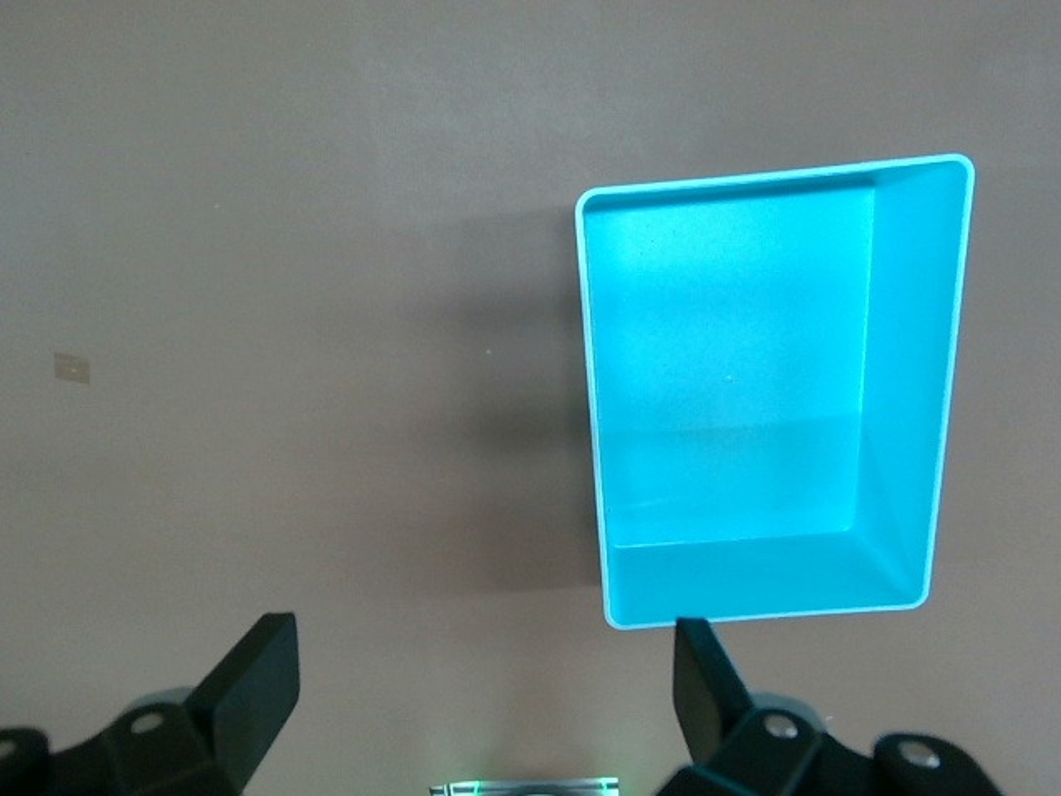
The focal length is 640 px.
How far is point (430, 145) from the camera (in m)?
0.479
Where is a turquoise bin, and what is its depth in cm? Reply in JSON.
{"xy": [771, 314], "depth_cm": 51.0}
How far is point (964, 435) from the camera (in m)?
0.538
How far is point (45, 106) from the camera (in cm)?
47.7
